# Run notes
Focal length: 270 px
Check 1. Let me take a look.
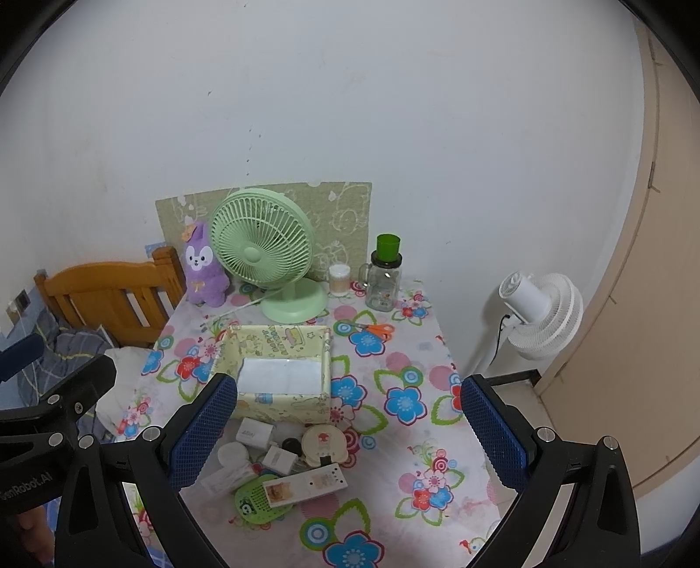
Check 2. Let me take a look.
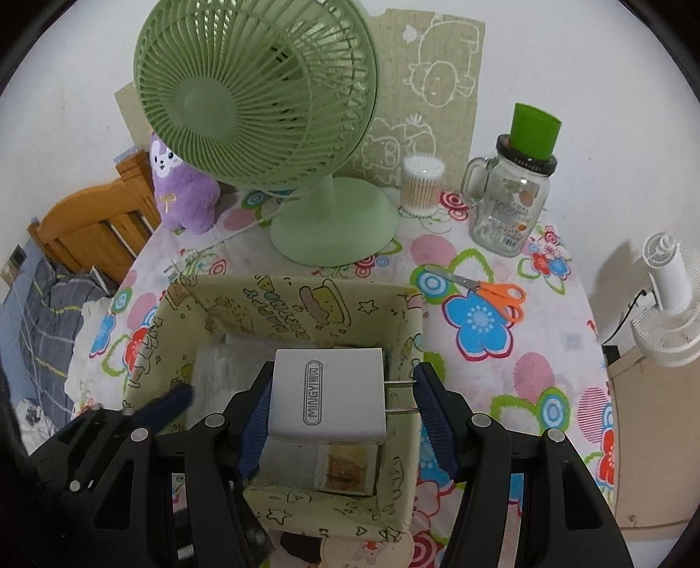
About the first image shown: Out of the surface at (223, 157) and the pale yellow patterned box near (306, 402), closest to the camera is the pale yellow patterned box near (306, 402).
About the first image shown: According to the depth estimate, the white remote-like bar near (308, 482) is 32.7 centimetres from the camera.
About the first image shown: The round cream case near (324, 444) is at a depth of 39.4 centimetres.
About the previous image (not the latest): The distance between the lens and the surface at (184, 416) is 7.4 centimetres.
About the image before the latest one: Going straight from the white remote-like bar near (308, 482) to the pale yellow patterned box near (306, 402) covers 12.7 centimetres.
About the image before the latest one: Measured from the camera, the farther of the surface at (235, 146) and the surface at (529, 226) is the surface at (529, 226).
